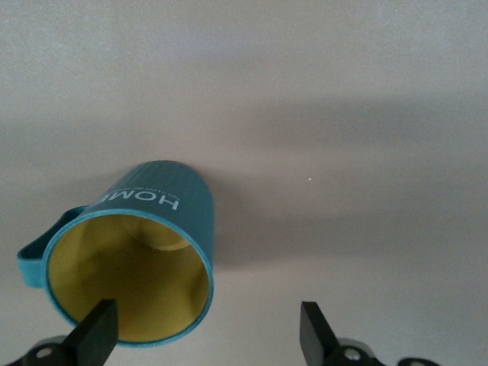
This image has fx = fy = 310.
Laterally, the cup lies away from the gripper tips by 65 mm left.
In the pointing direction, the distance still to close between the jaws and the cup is 87 mm.
